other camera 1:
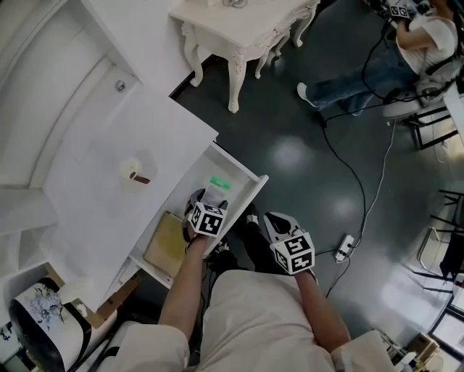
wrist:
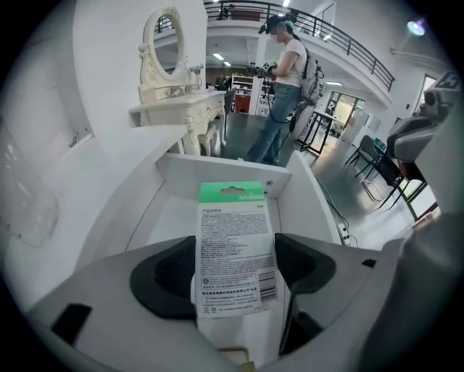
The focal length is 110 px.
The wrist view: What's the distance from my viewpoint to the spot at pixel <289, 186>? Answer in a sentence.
That's 0.20 m.
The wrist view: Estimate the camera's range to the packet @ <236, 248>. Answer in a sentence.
Its depth is about 0.09 m.
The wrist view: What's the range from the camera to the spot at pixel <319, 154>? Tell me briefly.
About 1.81 m.
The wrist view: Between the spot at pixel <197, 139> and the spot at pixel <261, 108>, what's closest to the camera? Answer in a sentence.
The spot at pixel <197, 139> sits closer.
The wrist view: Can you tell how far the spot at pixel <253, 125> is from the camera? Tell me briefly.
Roughly 2.45 m from the viewpoint.
